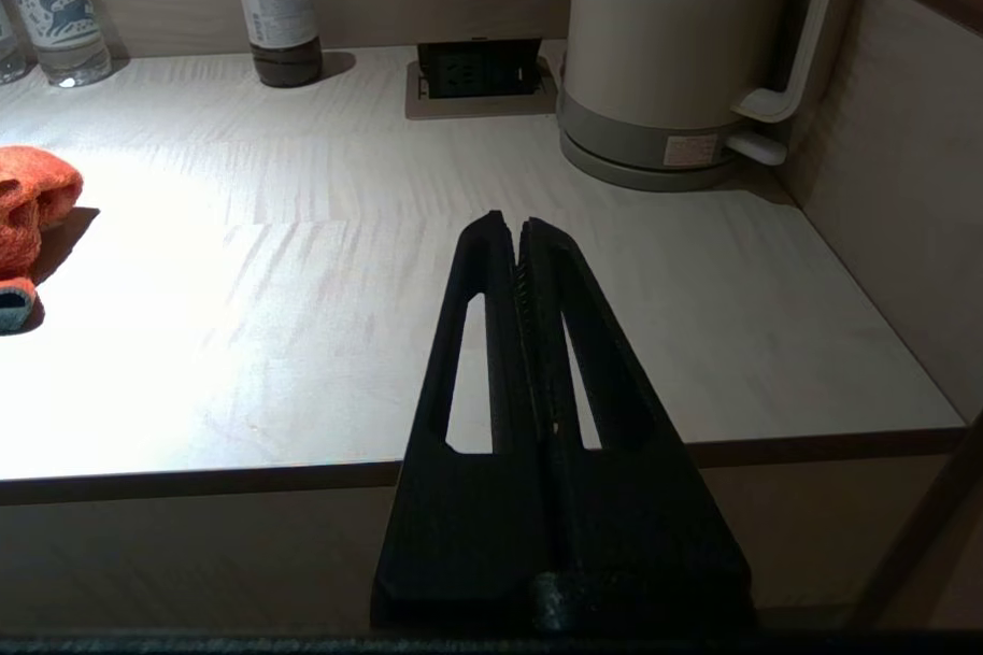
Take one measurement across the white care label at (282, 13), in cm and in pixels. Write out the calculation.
Real size ~ 6.0 cm
Edge pixels: (246, 20), (312, 8)
Size in the image = sqrt((312 - 246)**2 + (20 - 8)**2) = 67 px
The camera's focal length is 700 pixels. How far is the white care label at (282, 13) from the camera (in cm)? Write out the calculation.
Depth = focal length * real size / size in the image = 700 * 6.0 / 67 = 62.7 cm
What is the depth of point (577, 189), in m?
0.501
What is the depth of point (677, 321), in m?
0.394
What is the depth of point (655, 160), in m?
0.481
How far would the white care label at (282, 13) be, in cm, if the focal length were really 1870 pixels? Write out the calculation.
Depth = focal length * real size / size in the image = 1870 * 6.0 / 67 = 167.5 cm
